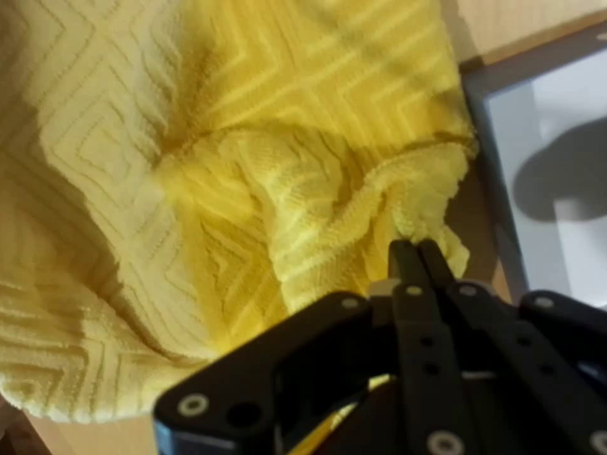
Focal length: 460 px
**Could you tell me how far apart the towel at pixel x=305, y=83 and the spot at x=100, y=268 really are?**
0.144m

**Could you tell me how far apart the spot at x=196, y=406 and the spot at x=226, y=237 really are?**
0.146m

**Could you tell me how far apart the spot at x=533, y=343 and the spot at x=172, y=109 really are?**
0.177m

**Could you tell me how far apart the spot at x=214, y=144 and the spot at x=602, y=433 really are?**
0.179m

